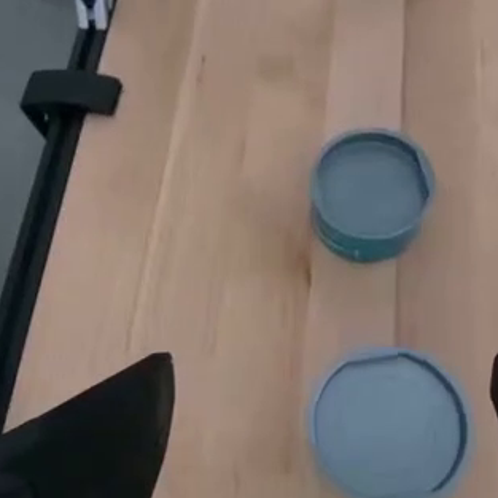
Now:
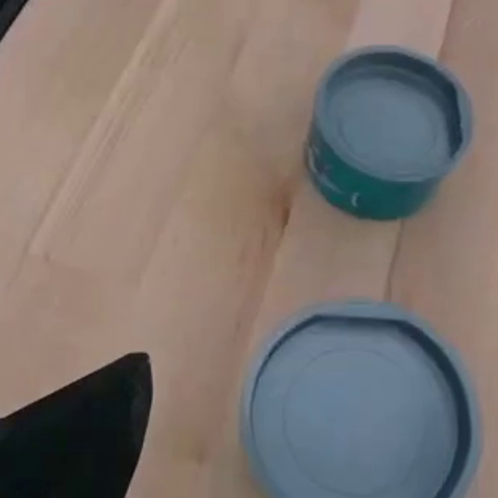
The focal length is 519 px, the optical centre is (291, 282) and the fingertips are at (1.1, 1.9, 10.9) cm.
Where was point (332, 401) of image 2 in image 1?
[369, 417]
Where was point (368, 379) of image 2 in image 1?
[391, 397]
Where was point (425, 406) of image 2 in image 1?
[433, 409]
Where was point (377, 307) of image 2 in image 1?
[389, 347]
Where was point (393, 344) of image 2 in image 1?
[405, 369]
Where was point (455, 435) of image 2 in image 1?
[458, 426]
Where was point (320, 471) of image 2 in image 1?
[369, 466]
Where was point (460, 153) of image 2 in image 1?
[430, 199]
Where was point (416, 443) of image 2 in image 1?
[430, 436]
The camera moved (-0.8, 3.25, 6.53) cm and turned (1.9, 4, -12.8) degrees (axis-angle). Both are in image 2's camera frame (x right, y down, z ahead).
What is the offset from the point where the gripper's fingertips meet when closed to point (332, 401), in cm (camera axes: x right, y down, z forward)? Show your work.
Match in image 1: (369, 417)
Lens distortion: small
Corrected for the turn = (369, 417) rotated by (-1.9, -4, 12.8) degrees = (299, 445)
Shift in y = 445 − 401 = 44 px
Pixels from centre = 445 − 282 = 163 px
Depth = (focal length × move down − pixels from centre × move ahead) / shift = (519 × 3.25 − 163 × 6.53) / 44 = (1686.75 − 1064.39) / 44 = 622.36 / 44 = 14.1 cm
Right of the camera = (x − centre x) × depth / focal length = (332 − 291) × 14.1 / 519 = 1.1 cm
Down from the camera = (y − centre y) × depth / focal length = (401 − 282) × 14.1 / 519 = 3.2 cm
From the fingertips = (right, down, depth) − fingertips = (1.1, 3.2, 14.1) − (1.1, 1.9, 10.9) = (0.0, 1.3, 3.2) cm
Is that point where the fingertips would close? no
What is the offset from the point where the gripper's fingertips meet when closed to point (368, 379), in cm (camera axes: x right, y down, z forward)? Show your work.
Match in image 1: (391, 397)
Lens distortion: small
Corrected for the turn = (391, 397) rotated by (-1.9, -4, 12.8) degrees = (325, 429)
Shift in y = 429 − 379 = 50 px
Pixels from centre = 429 − 282 = 147 px
Depth = (focal length × move down − pixels from centre × move ahead) / shift = (519 × 3.25 − 147 × 6.53) / 50 = (1686.75 − 959.91) / 50 = 726.84 / 50 = 14.5 cm
Right of the camera = (x − centre x) × depth / focal length = (368 − 291) × 14.5 / 519 = 2.2 cm
Down from the camera = (y − centre y) × depth / focal length = (379 − 282) × 14.5 / 519 = 2.7 cm
From the fingertips = (right, down, depth) − fingertips = (2.2, 2.7, 14.5) − (1.1, 1.9, 10.9) = (1.1, 0.8, 3.6) cm
Is that point where the fingertips would close? no
